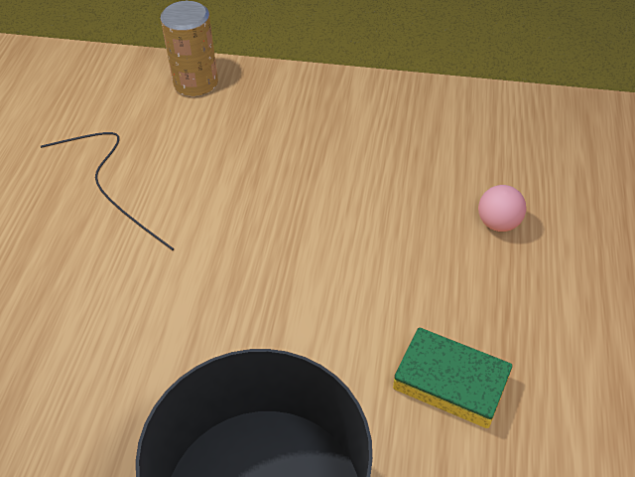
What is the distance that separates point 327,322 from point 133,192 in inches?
12.73

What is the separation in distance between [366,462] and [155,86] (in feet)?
2.259

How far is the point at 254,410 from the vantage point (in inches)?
31.60

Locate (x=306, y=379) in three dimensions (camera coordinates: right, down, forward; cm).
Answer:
(-1.1, 13.3, 74.0)

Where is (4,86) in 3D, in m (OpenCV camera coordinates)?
(-0.463, -0.224, 1.154)

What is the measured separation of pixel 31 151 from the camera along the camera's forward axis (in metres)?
1.064

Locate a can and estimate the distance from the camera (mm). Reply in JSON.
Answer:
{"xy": [190, 48], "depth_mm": 1064}

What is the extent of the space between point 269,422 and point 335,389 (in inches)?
4.61

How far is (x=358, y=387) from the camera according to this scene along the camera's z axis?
2.712 ft

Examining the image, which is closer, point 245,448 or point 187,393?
point 187,393

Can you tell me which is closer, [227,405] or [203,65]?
[227,405]

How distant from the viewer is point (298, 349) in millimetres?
857

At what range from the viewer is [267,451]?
77.7cm

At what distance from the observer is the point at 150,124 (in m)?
1.097

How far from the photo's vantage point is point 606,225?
96.8cm

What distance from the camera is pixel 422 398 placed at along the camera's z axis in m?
0.809

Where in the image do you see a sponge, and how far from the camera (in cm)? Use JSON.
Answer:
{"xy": [452, 377], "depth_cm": 80.2}

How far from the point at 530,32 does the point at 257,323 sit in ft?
5.615

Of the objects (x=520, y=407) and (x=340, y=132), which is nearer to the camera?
(x=520, y=407)
